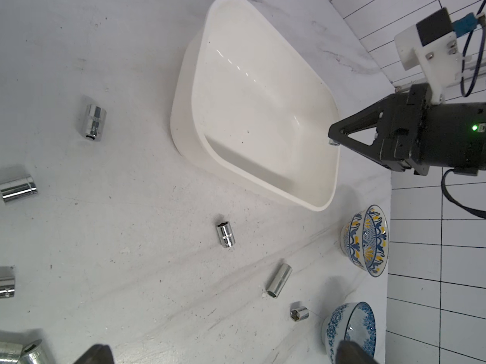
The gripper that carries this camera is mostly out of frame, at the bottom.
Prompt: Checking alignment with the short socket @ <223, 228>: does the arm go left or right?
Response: Right

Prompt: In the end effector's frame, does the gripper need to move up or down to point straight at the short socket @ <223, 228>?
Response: Down

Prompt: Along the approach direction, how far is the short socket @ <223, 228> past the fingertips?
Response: 20.9 centimeters

